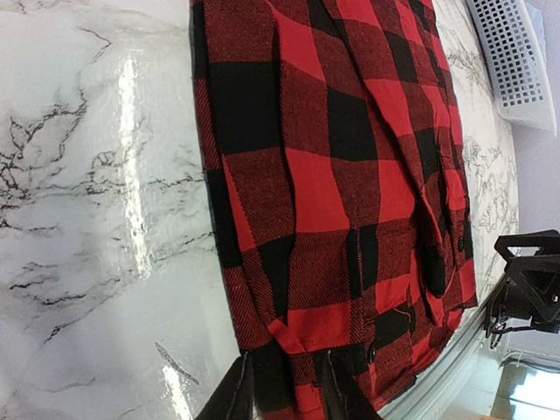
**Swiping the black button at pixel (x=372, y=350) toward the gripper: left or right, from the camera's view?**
left

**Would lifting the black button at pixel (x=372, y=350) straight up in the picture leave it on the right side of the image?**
yes

